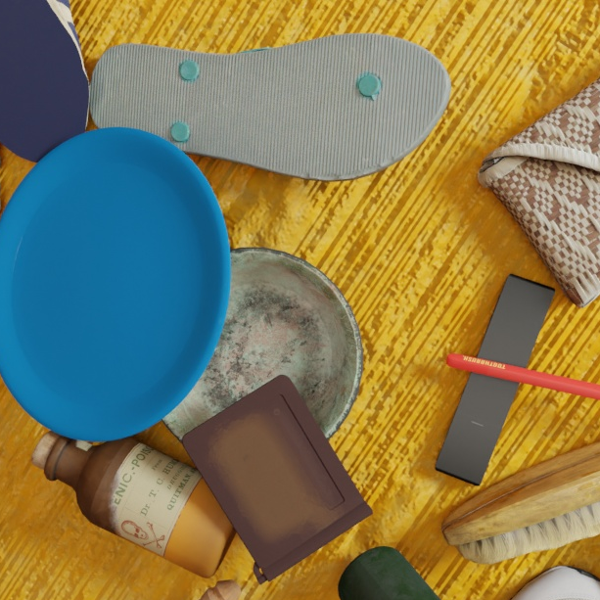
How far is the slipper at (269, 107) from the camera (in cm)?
64.8
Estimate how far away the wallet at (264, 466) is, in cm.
61.3
